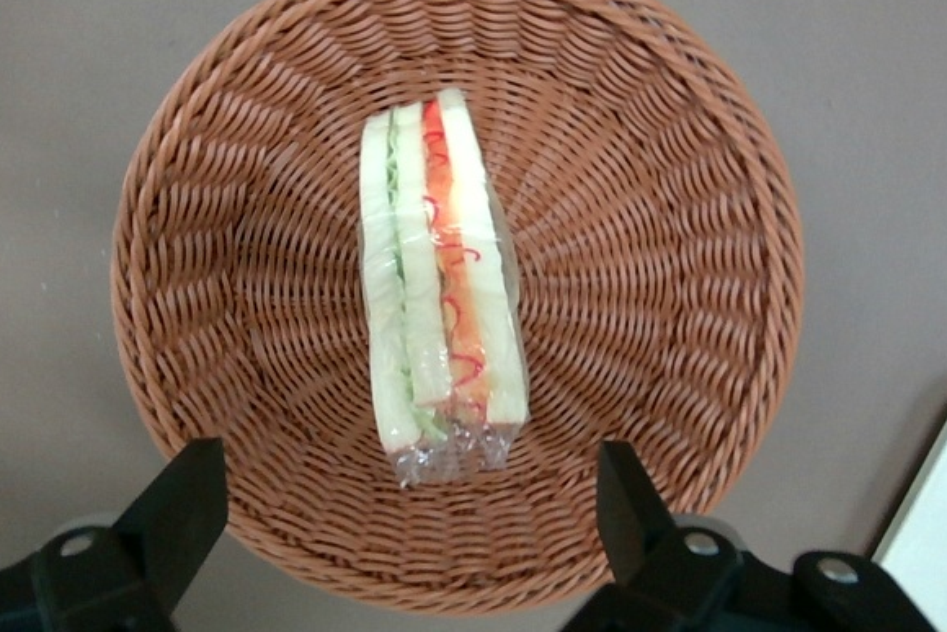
Input: How far left/right must the TCP travel to sit in line with the basket near (671, 257)? [metres] Round it. Count right as positive.
Output: 0.11
Input: I need to know whether the sandwich near (435, 283) is less than 0.04 m from the hand's fingertips. Return a boolean.
Output: False
Input: Does the TCP fall short of the basket near (671, 257) after 0.06 m along its heading? Return a boolean.
Output: True
